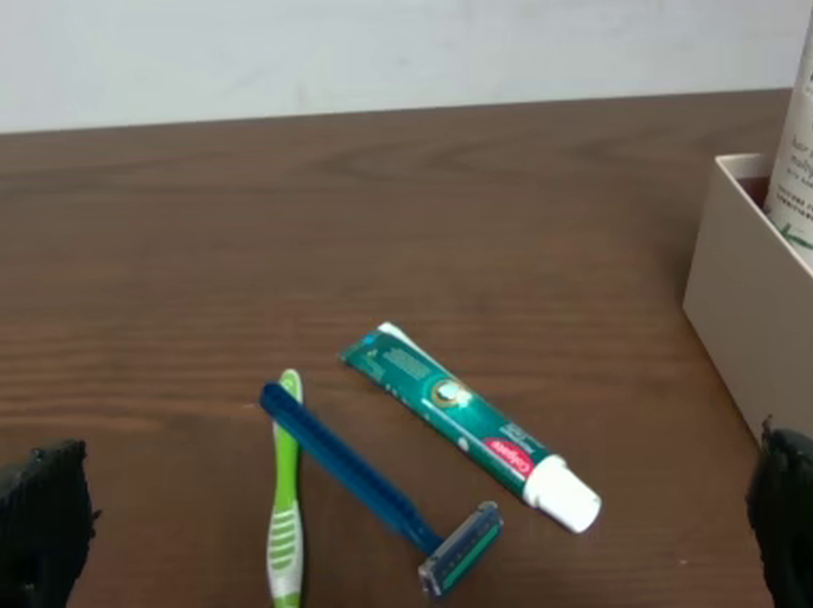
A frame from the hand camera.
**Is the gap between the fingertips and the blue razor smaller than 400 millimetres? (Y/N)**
Y

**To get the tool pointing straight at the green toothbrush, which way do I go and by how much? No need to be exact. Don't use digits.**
left: forty-four millimetres; down: one hundred thirty-nine millimetres

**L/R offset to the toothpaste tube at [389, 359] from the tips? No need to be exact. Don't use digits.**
left: eight millimetres

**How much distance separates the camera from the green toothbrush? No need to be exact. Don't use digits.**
two hundred fifty-four millimetres

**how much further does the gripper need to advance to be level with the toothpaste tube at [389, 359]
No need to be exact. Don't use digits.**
one hundred ninety-seven millimetres

